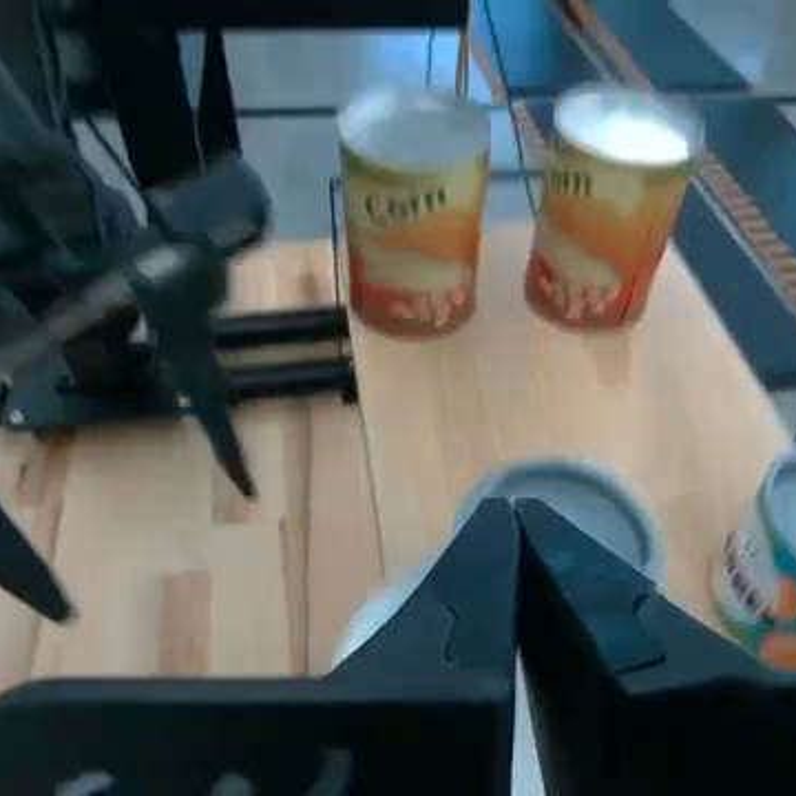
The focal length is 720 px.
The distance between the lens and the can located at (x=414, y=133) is 29.8 cm.
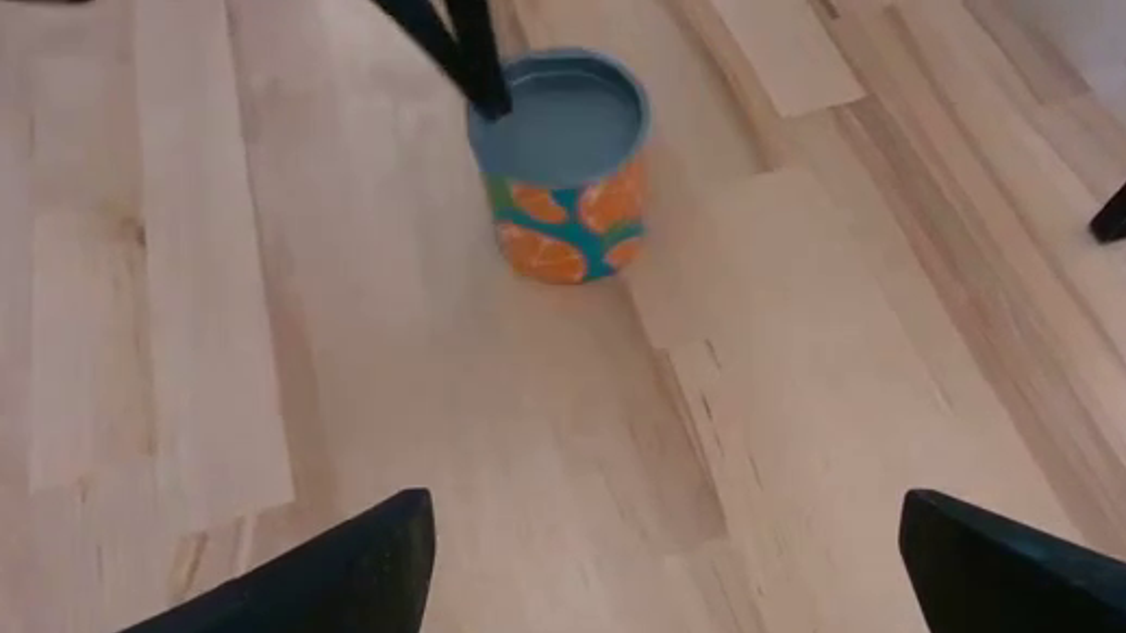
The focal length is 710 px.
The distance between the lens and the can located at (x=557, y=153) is 24.0 cm.
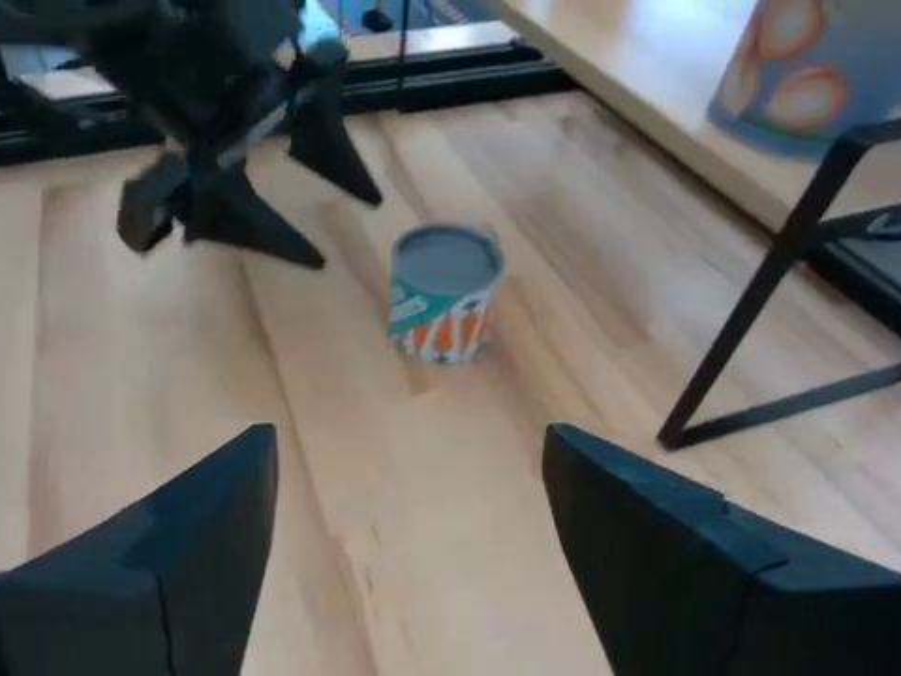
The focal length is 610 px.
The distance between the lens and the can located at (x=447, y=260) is 35.6 cm.
